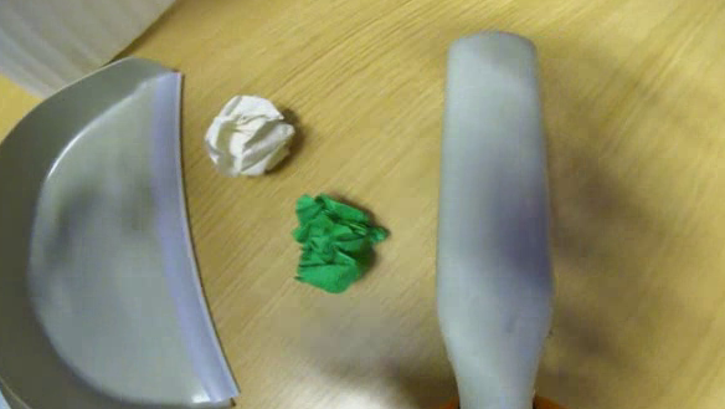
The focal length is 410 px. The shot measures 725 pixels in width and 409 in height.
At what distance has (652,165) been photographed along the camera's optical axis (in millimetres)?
143

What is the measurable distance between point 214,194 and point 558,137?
16.1cm

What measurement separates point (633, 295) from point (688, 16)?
20.0 cm

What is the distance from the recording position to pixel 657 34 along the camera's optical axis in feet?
0.52

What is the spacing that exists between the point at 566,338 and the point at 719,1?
0.904 ft

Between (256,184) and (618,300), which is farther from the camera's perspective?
(256,184)

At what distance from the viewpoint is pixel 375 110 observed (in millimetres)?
177

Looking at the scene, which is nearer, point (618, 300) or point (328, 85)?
point (618, 300)

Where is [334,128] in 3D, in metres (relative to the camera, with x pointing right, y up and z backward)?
(-0.014, 0.039, -0.179)

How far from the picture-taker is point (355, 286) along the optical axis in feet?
0.52

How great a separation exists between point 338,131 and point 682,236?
164mm

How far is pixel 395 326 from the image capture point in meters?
0.15

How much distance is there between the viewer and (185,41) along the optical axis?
223 millimetres

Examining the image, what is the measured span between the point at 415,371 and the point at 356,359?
0.02 m

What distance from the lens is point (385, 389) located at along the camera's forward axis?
0.476 ft

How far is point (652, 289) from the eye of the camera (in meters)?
0.13

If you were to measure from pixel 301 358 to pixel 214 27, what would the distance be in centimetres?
22.1

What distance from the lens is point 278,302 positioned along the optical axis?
164mm

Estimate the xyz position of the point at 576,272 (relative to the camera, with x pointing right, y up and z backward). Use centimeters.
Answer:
(8.4, -3.1, -13.9)

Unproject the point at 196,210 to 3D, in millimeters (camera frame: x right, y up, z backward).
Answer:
(-83, -2, -186)
